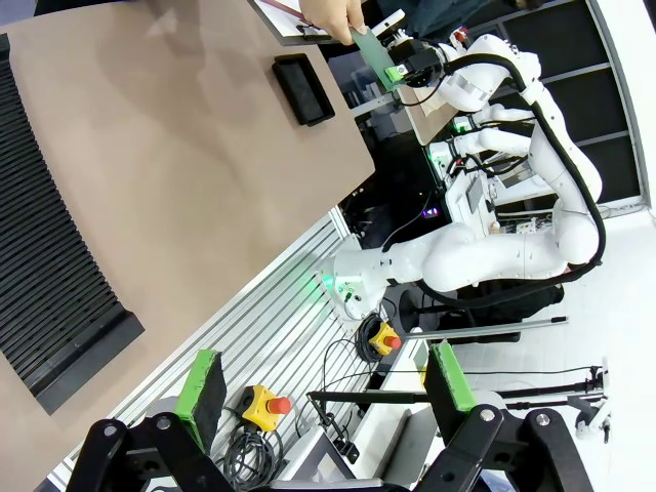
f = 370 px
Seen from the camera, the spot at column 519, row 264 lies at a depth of 799 millimetres.
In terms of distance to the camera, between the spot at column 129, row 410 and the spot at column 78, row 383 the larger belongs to the spot at column 129, row 410.
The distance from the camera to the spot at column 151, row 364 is 481 millimetres.
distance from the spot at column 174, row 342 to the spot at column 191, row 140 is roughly 342 millimetres
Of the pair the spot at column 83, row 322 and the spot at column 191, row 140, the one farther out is the spot at column 191, row 140.
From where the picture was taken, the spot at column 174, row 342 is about 519 millimetres away.
